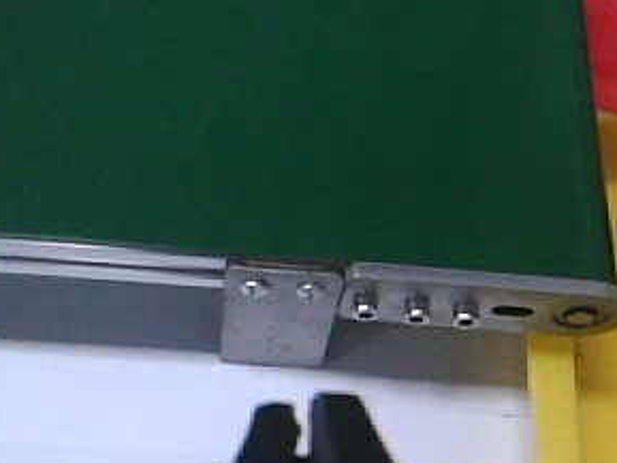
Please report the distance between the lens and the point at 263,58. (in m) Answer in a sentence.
Measured from the camera, the point at 263,58 is 0.316 m away.
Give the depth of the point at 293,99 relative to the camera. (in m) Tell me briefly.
The scene depth at the point at 293,99 is 0.310 m.
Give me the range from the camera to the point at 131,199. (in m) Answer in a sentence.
Along the camera's viewing axis, the point at 131,199 is 0.289 m out.
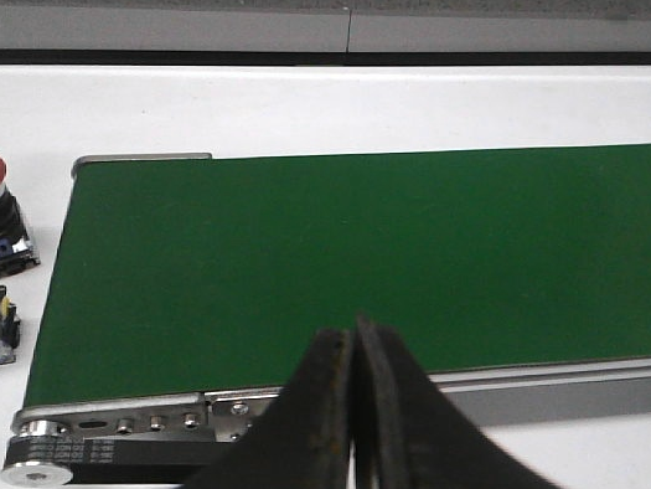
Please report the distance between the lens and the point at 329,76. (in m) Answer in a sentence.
Measured from the camera, the point at 329,76 is 0.536 m away.
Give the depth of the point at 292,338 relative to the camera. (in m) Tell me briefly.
The scene depth at the point at 292,338 is 0.298 m.
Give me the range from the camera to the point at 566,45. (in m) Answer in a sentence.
Along the camera's viewing axis, the point at 566,45 is 0.551 m out.
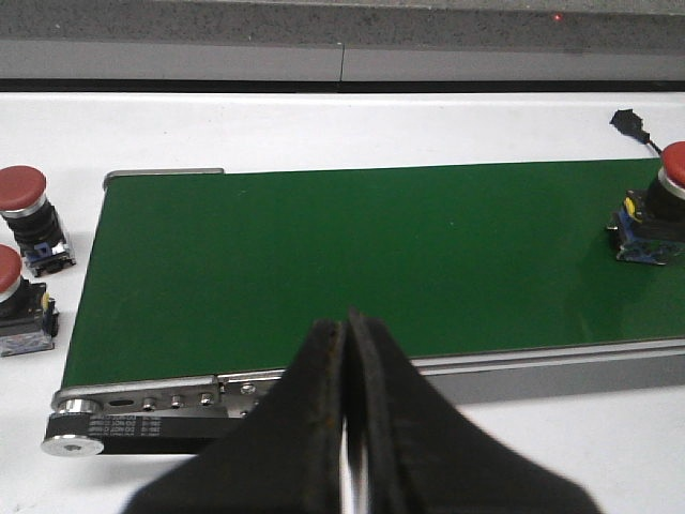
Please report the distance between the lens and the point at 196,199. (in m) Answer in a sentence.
Measured from the camera, the point at 196,199 is 0.350 m away.
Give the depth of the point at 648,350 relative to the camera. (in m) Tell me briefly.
The scene depth at the point at 648,350 is 0.312 m.
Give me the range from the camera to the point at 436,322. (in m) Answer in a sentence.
Along the camera's viewing axis, the point at 436,322 is 0.304 m out.
